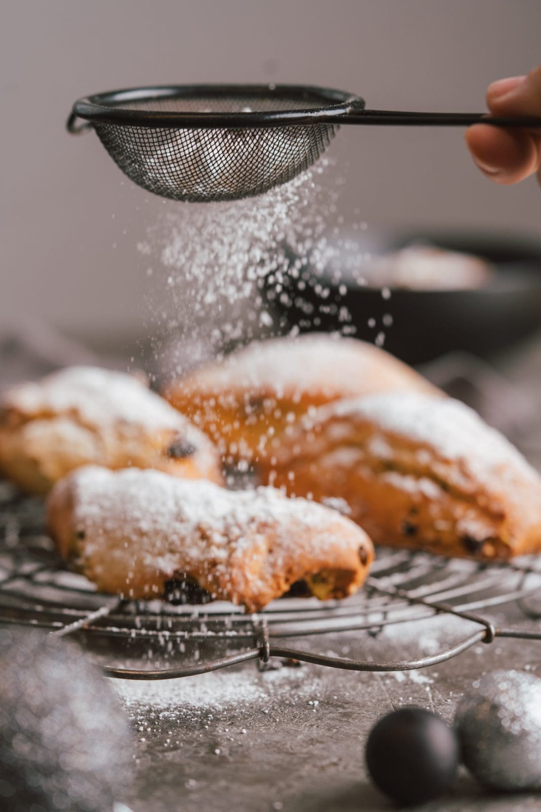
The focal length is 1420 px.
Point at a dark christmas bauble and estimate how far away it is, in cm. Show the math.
Location: (412, 755)
Edge pixels: (396, 710), (428, 800)
Apparent span = √((428 − 396)² + (800 − 710)²) = 96 px
Real span ≈ 2.2 cm
Distance from the camera = focal length × real span / apparent span = 1420 × 2.2 / 96 = 32.5 cm
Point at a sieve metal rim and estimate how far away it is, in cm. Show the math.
Location: (213, 121)
Edge pixels: (72, 109), (364, 104)
Apparent span = √((364 − 72)² + (109 − 104)²) = 292 px
Real span ≈ 8.2 cm
Distance from the camera = focal length × real span / apparent span = 1420 × 8.2 / 292 = 39.9 cm
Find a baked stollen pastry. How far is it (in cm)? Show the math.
Location: (203, 537)
Edge pixels: (47, 515), (370, 561)
Apparent span = √((370 − 47)² + (561 − 515)²) = 326 px
Real span ≈ 9.8 cm
Distance from the camera = focal length × real span / apparent span = 1420 × 9.8 / 326 = 42.7 cm
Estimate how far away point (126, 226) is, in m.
0.420
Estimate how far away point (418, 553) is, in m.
0.491
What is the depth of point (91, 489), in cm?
45.0
